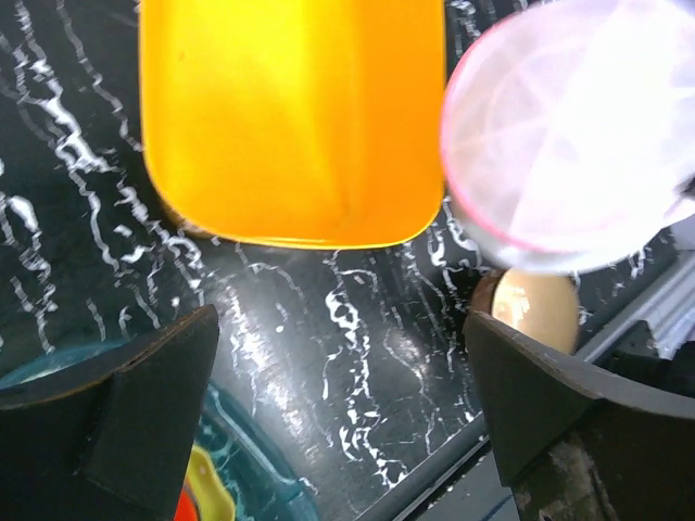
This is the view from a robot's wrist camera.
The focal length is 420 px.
1. Looking at this photo, is the surface at (526, 130) or the surface at (303, 90) farther from where the picture was taken?
Of the surface at (526, 130) and the surface at (303, 90), the one farther from the camera is the surface at (303, 90).
2. Tell me whether the surface at (604, 61) is closer to the camera than the surface at (121, 26). Yes or no?
Yes
3. Please tell me whether the surface at (640, 427) or the surface at (111, 48) is farther from the camera.
Of the surface at (640, 427) and the surface at (111, 48), the one with the larger depth is the surface at (111, 48).
4. What's the z-distance of the surface at (268, 385) from the camera? Answer in centimetres.
Relative to the camera, the surface at (268, 385) sits at a depth of 37.0 cm.
5. Distance from the surface at (121, 26) to the surface at (526, 130)? Answer in centimetres.
The surface at (121, 26) lies at a distance from the surface at (526, 130) of about 32.3 cm.
